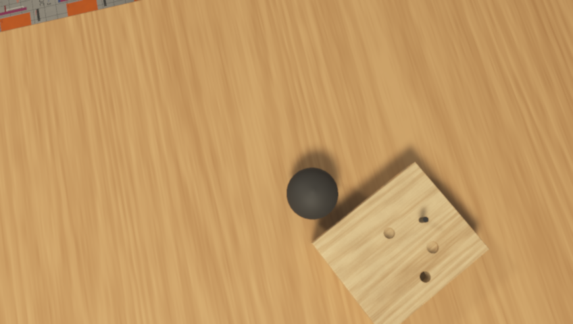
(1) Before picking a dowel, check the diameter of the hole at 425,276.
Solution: 0.9 cm.
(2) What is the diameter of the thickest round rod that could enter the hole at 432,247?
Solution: 1.0 cm.
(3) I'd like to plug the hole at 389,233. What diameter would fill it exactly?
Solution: 0.9 cm.
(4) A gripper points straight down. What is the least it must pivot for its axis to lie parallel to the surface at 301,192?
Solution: 64°.
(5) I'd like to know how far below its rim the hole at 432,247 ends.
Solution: 0.3 cm.
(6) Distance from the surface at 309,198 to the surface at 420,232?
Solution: 9.2 cm.
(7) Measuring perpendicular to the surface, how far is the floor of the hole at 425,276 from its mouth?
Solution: 1.3 cm.
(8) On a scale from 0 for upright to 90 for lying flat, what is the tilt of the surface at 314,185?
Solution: 78°.
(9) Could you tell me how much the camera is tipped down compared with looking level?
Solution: 79°.
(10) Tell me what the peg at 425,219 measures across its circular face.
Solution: 0.5 cm.
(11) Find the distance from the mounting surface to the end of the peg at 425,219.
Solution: 1.1 cm.
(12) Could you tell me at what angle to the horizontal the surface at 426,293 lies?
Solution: 0°.
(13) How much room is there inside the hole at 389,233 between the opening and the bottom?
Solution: 0.4 cm.
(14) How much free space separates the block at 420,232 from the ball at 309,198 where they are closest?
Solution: 1.0 cm.
